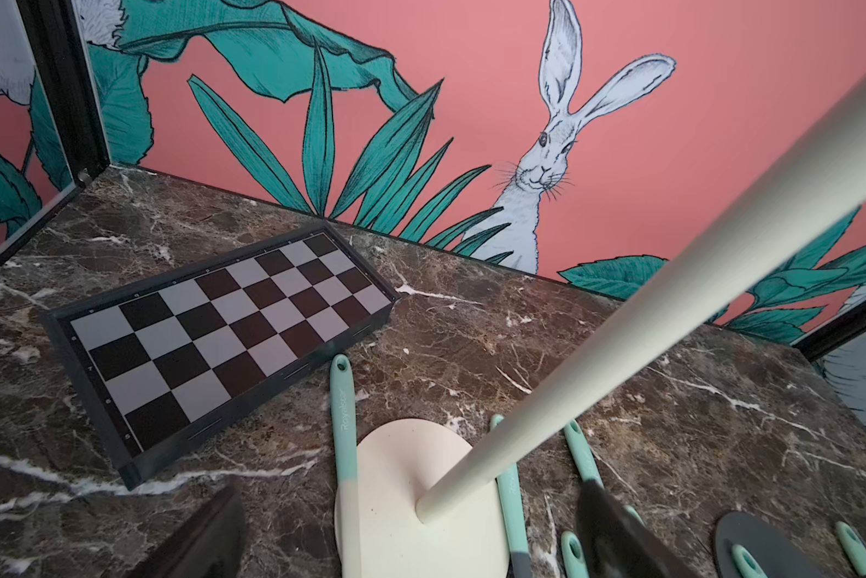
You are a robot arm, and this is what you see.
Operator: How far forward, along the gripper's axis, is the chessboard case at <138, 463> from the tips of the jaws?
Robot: 3.6 inches from the fingertips.
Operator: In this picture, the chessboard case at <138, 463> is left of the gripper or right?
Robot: That's left.
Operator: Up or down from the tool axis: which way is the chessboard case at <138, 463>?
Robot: You'd move down.
